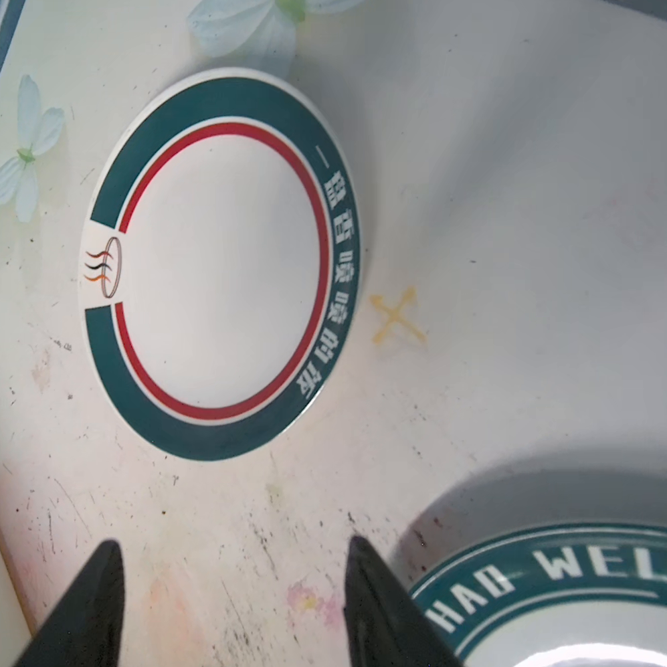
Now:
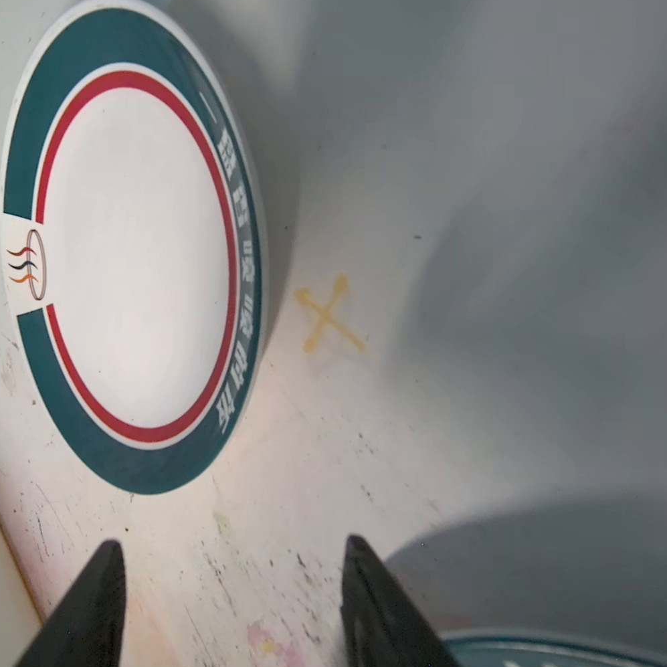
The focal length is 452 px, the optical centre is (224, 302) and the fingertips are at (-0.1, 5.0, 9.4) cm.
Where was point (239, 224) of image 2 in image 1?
[338, 240]
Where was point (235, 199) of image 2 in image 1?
[336, 222]
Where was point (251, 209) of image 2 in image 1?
[355, 229]
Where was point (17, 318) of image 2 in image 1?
[84, 311]
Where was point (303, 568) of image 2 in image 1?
[352, 523]
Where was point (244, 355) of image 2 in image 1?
[333, 337]
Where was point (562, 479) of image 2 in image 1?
[571, 428]
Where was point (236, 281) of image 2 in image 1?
[326, 284]
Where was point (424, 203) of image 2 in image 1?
[481, 239]
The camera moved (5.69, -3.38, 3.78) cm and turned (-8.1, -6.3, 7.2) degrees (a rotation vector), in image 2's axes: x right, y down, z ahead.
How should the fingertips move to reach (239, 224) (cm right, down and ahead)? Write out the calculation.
Same point in image 1: (338, 240)
Lens distortion: small
Without the rotation = (338, 240) rotated by (8.1, 6.3, -7.2) degrees = (384, 152)
Disparity in x = 384 − 239 = 145 px
Pixels from centre = 384 − 224 = 160 px
Depth = (focal length × move right − pixels from centre × move ahead) / disparity = (452 × 5.69 − 160 × 3.78) / 145 = (2571.88 − 604.8) / 145 = 1967.08 / 145 = 13.6 cm
Right of the camera = (x − centre x) × depth / focal length = (239 − 224) × 13.6 / 452 = 0.5 cm
Down from the camera = (y − centre y) × depth / focal length = (224 − 302) × 13.6 / 452 = -2.3 cm
From the fingertips = (right, down, depth) − fingertips = (0.5, -2.3, 13.6) − (-0.1, 5.0, 9.4) = (0.6, -7.3, 4.2) cm
If I closed now, would that point be between the fingertips? no
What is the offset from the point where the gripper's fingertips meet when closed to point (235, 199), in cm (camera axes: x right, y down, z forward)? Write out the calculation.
Same point in image 1: (336, 222)
Lens distortion: small
Without the rotation = (336, 222) rotated by (8.1, 6.3, -7.2) degrees = (380, 132)
Disparity in x = 380 − 235 = 145 px
Pixels from centre = 380 − 224 = 156 px
Depth = (focal length × move right − pixels from centre × move ahead) / disparity = (452 × 5.69 − 156 × 3.78) / 145 = (2571.88 − 589.68) / 145 = 1982.2 / 145 = 13.7 cm
Right of the camera ≈ 0.3 cm
Down from the camera ≈ -2.9 cm
From the fingertips = (right, down, depth) − fingertips = (0.3, -2.9, 13.7) − (-0.1, 5.0, 9.4) = (0.4, -7.9, 4.3) cm
If I closed now, would that point be between the fingertips? no
